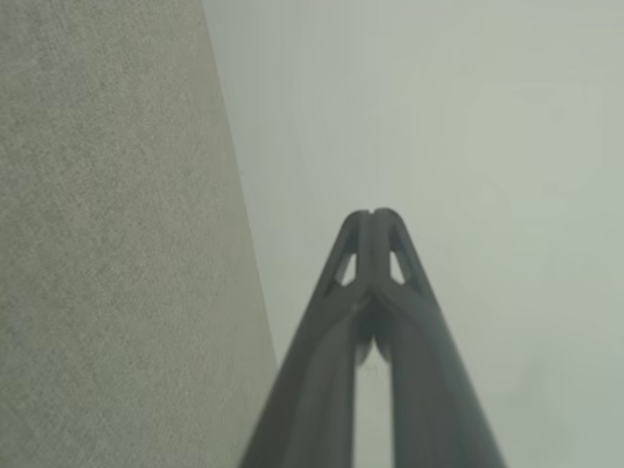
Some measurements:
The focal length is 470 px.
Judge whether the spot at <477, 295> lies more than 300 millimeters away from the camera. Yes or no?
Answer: Yes
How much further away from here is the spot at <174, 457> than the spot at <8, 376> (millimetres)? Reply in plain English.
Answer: Depth difference is 116 millimeters.
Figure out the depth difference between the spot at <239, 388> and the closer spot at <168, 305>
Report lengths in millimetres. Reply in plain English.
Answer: Roughly 114 millimeters farther from the camera.
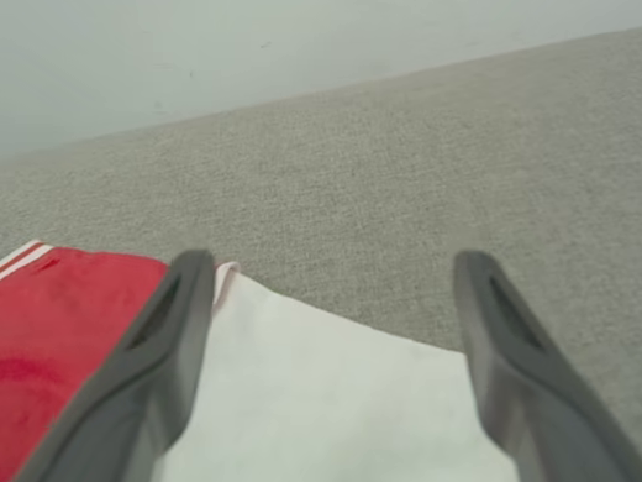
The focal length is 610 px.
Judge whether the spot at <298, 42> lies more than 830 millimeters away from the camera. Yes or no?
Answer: No
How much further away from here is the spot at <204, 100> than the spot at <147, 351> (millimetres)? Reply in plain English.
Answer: Depth difference is 443 millimeters.
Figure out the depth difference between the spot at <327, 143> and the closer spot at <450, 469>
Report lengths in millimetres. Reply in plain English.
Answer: Roughly 146 millimeters farther from the camera.
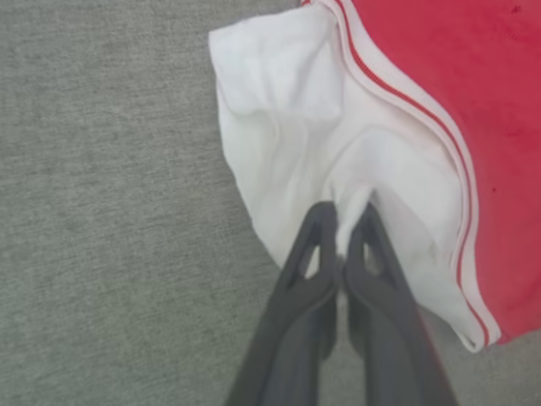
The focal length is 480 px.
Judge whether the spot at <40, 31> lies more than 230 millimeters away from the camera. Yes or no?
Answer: No
